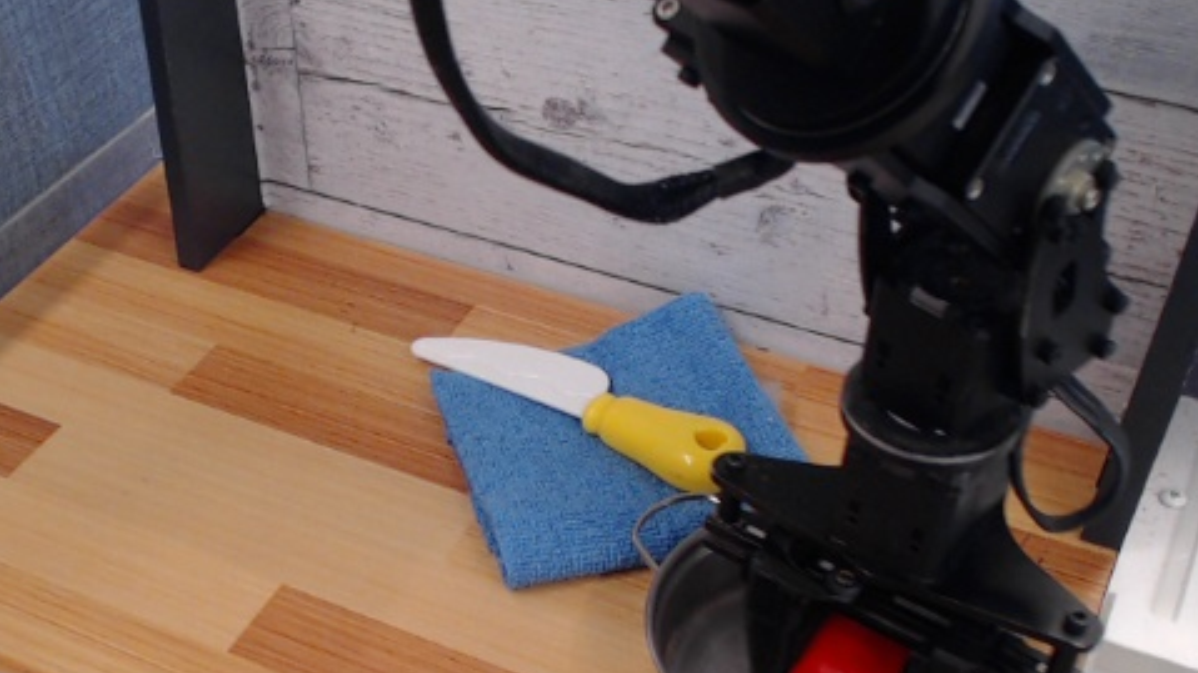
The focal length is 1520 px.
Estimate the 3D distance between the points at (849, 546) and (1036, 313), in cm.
8.7
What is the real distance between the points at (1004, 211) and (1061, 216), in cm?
1.6
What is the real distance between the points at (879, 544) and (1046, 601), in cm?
4.1
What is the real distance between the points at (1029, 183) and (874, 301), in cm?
5.6
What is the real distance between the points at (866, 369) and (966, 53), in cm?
12.0
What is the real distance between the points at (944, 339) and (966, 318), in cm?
0.8
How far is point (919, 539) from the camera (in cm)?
35.7
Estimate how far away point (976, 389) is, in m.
0.32
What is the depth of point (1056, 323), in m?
0.31
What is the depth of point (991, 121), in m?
0.27
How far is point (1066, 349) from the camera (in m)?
0.33
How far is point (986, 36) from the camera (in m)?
0.23
